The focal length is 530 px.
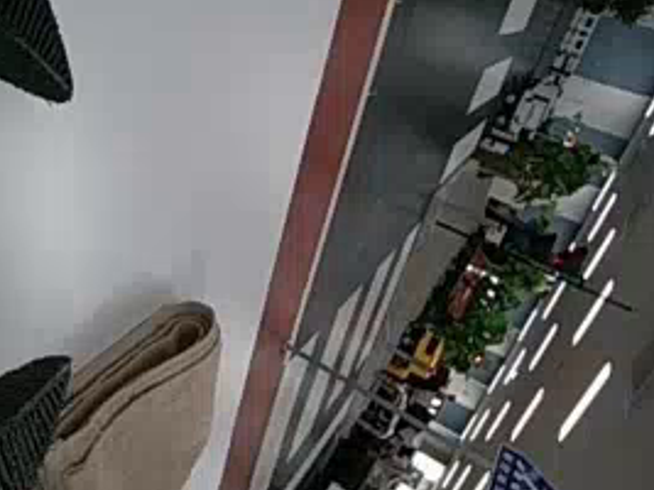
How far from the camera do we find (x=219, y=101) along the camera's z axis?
1.213 feet

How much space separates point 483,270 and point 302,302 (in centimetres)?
762.5

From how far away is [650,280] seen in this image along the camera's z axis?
6764 mm

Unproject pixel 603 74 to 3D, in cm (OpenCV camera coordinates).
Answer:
(527.7, -328.3, 1054.0)

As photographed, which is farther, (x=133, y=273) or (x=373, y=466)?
(x=373, y=466)

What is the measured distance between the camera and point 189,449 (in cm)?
46.6

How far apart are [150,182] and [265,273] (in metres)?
0.26

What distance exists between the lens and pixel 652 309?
20.510 ft

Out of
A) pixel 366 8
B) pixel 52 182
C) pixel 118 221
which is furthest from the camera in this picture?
pixel 366 8

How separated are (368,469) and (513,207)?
5.44 m

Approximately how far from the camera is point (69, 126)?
263 millimetres

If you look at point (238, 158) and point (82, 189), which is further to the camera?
point (238, 158)

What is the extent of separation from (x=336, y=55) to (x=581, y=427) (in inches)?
231.48

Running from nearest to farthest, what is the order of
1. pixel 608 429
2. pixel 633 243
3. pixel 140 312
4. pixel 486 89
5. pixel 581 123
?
1. pixel 140 312
2. pixel 608 429
3. pixel 486 89
4. pixel 633 243
5. pixel 581 123

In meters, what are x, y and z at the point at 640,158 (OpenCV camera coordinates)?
(5.638, -1.587, 10.046)

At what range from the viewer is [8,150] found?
0.24 metres

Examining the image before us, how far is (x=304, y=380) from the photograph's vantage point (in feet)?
15.80

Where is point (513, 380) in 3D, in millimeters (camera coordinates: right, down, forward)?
(3403, 2510, 10218)

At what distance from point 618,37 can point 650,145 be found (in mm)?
2265

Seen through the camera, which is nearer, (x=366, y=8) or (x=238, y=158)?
(x=238, y=158)

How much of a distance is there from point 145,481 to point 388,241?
499.1 centimetres

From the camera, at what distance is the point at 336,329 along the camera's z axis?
5.00 metres

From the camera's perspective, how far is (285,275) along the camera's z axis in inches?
124.55
